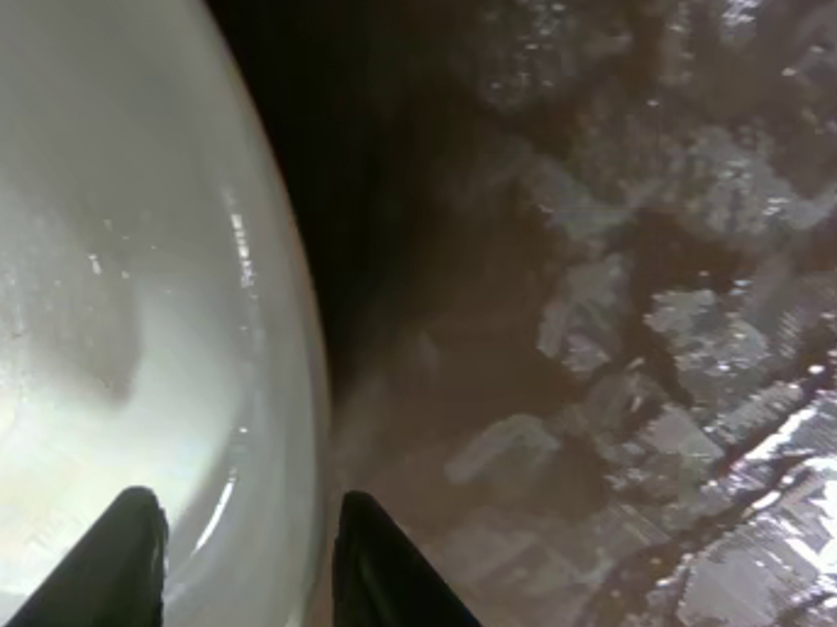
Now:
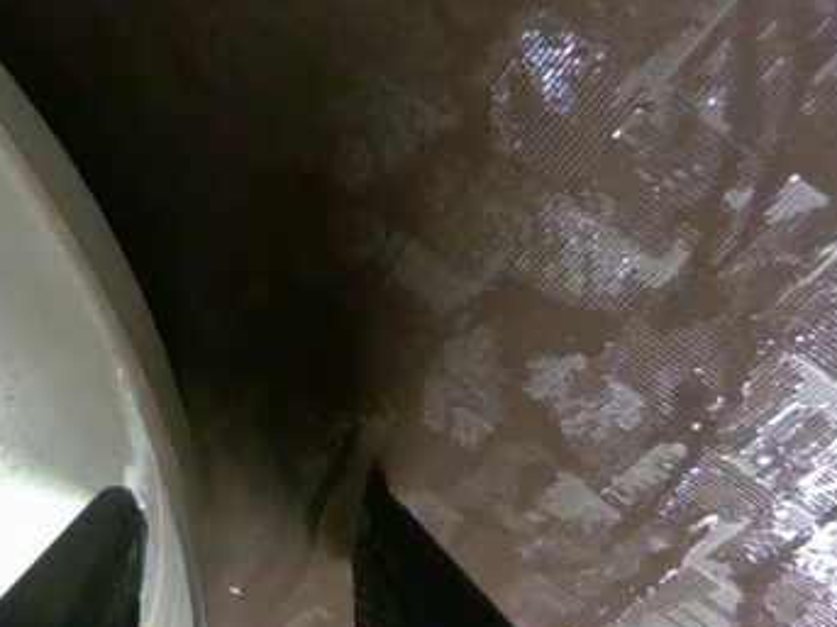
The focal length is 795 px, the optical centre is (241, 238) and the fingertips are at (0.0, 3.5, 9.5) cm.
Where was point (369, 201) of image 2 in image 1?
[520, 123]
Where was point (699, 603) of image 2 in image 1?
[784, 543]
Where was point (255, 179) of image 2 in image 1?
[404, 91]
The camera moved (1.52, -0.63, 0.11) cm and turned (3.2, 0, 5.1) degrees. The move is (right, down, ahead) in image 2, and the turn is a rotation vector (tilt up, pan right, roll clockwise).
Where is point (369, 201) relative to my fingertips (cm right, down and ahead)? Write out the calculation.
Same point in image 1: (520, 123)
Lens distortion: small
With the camera's turn undone = (520, 123) rotated by (-3.2, 0, -5.1) degrees = (509, 144)
Parallax in x = 509 − 369 = 140 px
Pixels from centre = 509 − 241 = 268 px
Depth = (focal length × move right − pixels from centre × move ahead) / parallax = (795 × 1.52 − 268 × 0.11) / 140 = (1208.4 − 29.48) / 140 = 1178.92 / 140 = 8.4 cm
Right of the camera = (x − centre x) × depth / focal length = (369 − 241) × 8.4 / 795 = 1.4 cm
Down from the camera = (y − centre y) × depth / focal length = (201 − 238) × 8.4 / 795 = -0.4 cm
Offset = (right, down, depth) − fingertips = (1.4, -0.4, 8.4) − (0.0, 3.5, 9.5) = (1.4, -3.9, -1.1) cm
Between the fingers? no
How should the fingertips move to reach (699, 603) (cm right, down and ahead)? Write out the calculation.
Same point in image 1: (784, 543)
Lens distortion: small
With the camera's turn undone = (784, 543) rotated by (-3.2, 0, -5.1) degrees = (823, 544)
Parallax in x = 823 − 699 = 124 px
Pixels from centre = 823 − 241 = 582 px
Depth = (focal length × move right − pixels from centre × move ahead) / parallax = (795 × 1.52 − 582 × 0.11) / 124 = (1208.4 − 64.02) / 124 = 1144.38 / 124 = 9.2 cm
Right of the camera = (x − centre x) × depth / focal length = (699 − 241) × 9.2 / 795 = 5.3 cm
Down from the camera = (y − centre y) × depth / focal length = (603 − 238) × 9.2 / 795 = 4.2 cm
Offset = (right, down, depth) − fingertips = (5.3, 4.2, 9.2) − (0.0, 3.5, 9.5) = (5.3, 0.7, -0.3) cm
Between the fingers? no
